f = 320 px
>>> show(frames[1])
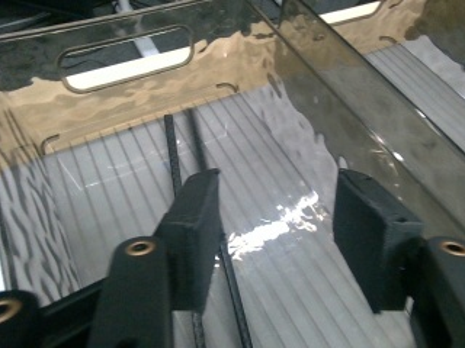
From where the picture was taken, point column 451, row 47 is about 27.7 cm away.
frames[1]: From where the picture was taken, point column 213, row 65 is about 23.5 cm away.
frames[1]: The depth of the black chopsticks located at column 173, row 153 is 21.9 cm.
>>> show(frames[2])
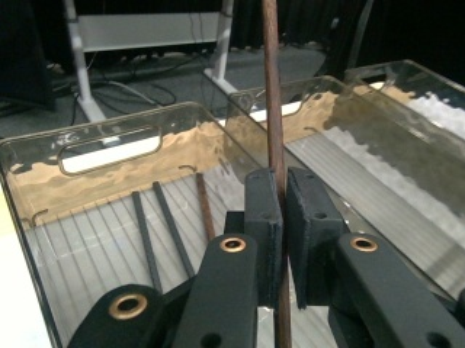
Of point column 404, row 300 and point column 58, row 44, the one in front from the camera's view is point column 404, row 300.
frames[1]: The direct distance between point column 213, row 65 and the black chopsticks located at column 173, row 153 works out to 7.2 cm.
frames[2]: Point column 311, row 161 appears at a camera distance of 37.1 cm.
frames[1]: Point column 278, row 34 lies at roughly 18.8 cm from the camera.
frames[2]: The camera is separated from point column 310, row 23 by 255.9 cm.
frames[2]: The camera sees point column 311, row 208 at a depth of 8.1 cm.
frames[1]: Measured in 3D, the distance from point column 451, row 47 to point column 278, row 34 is 19.7 cm.
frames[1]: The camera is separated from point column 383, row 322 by 16.9 cm.
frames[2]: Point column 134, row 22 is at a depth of 147.0 cm.
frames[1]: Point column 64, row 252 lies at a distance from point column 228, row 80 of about 16.4 cm.
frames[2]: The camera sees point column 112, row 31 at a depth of 143.3 cm.
